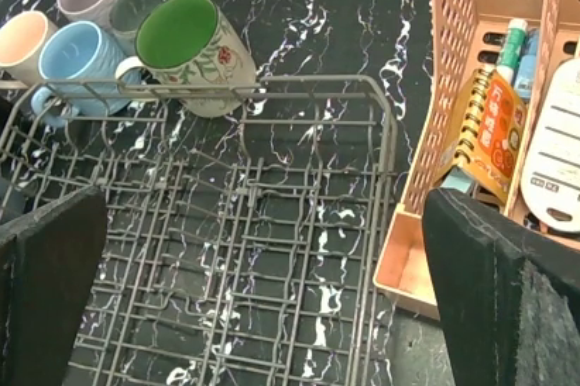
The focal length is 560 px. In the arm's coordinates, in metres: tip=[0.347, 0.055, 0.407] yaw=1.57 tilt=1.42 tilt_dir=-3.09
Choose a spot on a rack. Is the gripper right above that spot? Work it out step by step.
Rack: at (251, 243)
Going straight down, the gripper lands at: (431, 371)
Offset right in the image ≈ -0.166 m
Offset up in the image ≈ 0.134 m
Image right, in the arm's axes = (cos(yaw), sin(yaw)) = (cos(1.57), sin(1.57)) = (0.001, 1.000)
Image up, in the arm's axes = (-sin(yaw), cos(yaw)) = (-1.000, 0.001)
Move = offset right * image right + offset up * image up = -0.166 * (0.001, 1.000) + 0.134 * (-1.000, 0.001) = (-0.134, -0.166) m
New position = tip + move = (0.347, 0.055) + (-0.134, -0.166) = (0.213, -0.111) m
Distance to move = sqrt((-0.134)^2 + (-0.166)^2) = 0.213 m
Lined up (within 0.02 m)? 0.213 >= 0.02, so no
